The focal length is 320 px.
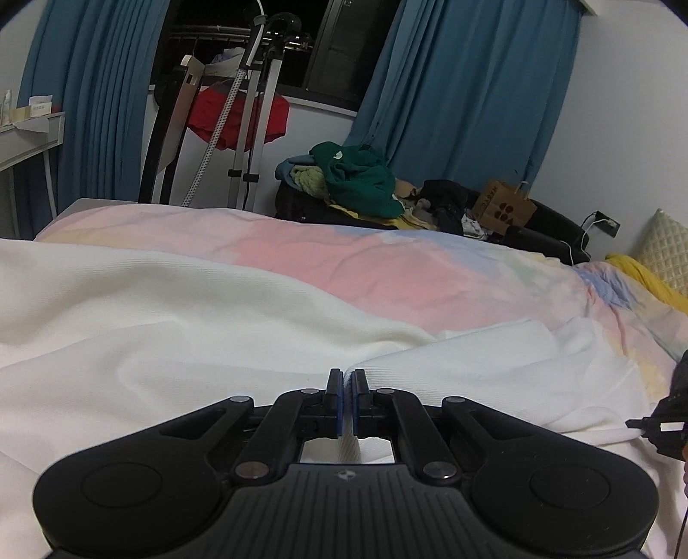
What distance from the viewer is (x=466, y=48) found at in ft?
4.702

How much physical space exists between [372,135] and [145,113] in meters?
1.254

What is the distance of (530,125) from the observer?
1888 mm

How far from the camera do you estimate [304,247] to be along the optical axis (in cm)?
47.5

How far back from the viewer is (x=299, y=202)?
55.89 inches

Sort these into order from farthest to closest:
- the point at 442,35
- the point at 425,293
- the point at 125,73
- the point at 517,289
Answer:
the point at 442,35, the point at 125,73, the point at 517,289, the point at 425,293

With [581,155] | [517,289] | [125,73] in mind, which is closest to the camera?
[517,289]

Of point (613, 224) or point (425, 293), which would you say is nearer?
point (425, 293)

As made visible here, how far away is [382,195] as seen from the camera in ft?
4.455

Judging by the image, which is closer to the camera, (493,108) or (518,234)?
(518,234)

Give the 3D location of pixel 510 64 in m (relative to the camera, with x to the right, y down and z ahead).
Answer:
(1.115, -1.591, 1.552)

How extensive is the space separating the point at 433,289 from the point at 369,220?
0.960m

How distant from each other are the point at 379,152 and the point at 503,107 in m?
0.992

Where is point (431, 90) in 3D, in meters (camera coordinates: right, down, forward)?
(0.518, -1.251, 1.597)

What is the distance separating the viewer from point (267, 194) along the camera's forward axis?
1.725 m

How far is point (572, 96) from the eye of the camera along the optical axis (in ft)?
5.368

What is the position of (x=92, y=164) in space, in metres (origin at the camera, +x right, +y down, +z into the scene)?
(-1.349, -0.732, 1.238)

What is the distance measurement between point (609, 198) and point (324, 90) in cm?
191.7

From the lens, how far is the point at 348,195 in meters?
1.341

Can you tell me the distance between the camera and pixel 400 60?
1387mm

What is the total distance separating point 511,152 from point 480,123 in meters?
0.397

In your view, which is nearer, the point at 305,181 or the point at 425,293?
the point at 425,293

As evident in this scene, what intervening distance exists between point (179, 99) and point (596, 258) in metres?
2.316
